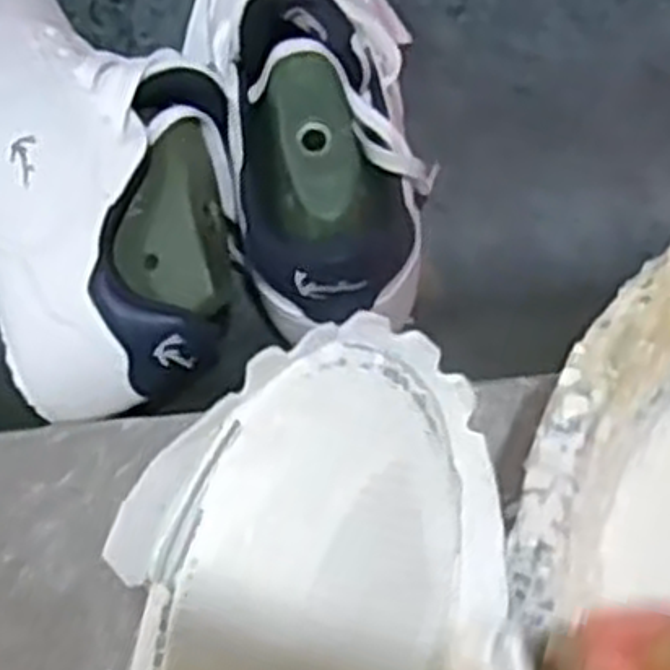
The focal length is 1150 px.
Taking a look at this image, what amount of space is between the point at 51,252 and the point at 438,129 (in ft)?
0.742

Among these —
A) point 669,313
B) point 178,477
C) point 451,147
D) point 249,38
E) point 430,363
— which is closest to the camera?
point 178,477

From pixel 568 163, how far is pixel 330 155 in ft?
0.563

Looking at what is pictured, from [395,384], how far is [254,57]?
0.207m

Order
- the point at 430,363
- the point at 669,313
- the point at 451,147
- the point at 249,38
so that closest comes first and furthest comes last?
1. the point at 430,363
2. the point at 669,313
3. the point at 249,38
4. the point at 451,147

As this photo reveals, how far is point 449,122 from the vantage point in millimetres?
615

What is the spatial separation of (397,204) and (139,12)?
0.243m

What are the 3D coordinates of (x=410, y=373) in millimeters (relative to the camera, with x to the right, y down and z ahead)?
(25, 12, 377)

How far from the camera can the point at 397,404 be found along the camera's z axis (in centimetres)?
37.0

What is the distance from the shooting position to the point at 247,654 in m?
0.327

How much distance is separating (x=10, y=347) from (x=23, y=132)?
101 millimetres

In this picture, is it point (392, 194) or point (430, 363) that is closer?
point (430, 363)

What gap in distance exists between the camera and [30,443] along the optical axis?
513 mm

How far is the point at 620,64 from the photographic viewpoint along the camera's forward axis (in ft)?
2.086

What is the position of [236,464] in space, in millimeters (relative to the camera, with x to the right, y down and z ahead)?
(-29, 38, 341)

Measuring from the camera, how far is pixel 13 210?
0.510m

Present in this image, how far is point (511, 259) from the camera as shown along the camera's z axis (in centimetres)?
57.6

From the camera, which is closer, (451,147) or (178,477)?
(178,477)

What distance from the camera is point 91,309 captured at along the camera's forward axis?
0.489 m

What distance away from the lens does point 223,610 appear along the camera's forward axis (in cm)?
32.5

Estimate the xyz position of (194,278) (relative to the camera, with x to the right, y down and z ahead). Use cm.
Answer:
(-6.1, -2.4, 49.8)

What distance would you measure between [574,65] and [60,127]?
288 millimetres

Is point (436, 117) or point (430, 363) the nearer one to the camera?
point (430, 363)
